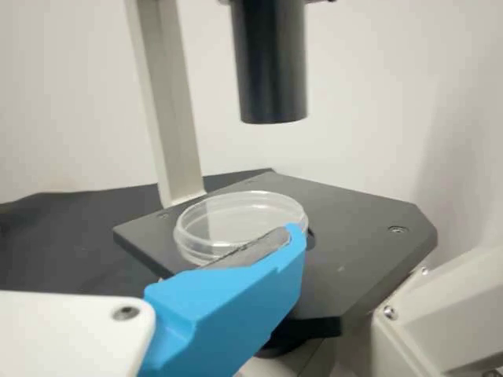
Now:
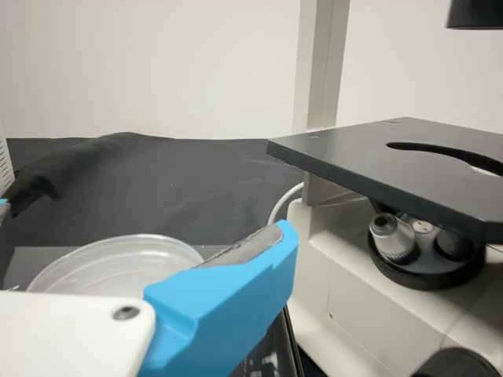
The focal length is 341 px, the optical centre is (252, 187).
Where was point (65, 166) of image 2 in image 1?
out of view
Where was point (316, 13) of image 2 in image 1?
[153, 96]
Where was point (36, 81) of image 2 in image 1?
out of view
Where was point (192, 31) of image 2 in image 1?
[93, 83]
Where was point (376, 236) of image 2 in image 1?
hidden
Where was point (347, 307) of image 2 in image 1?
out of view
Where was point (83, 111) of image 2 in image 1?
out of view
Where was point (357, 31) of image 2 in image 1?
hidden
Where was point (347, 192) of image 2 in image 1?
hidden
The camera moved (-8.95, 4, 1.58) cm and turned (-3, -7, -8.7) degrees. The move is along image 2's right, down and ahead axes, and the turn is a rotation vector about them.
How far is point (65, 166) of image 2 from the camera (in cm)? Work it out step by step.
Match in image 1: out of view, so can't triangulate
Estimated depth ≈ 62.5 cm
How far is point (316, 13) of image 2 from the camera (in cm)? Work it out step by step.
Match in image 1: (153, 96)
Lens distortion: small
Without the rotation = (153, 96) rotated by (3, 7, 8.7) degrees = (211, 68)
Shift in x = 211 - 316 = -105 px
Pixels from centre = 211 - 252 = -41 px
Depth = (focal length × move right - pixels from centre × move ahead) / shift = (341 × (-8.95) - (-41) × 1.58) / (-105) = (-3051.95 - (-64.78)) / (-105) = -2987.17 / (-105) = 28.4 cm
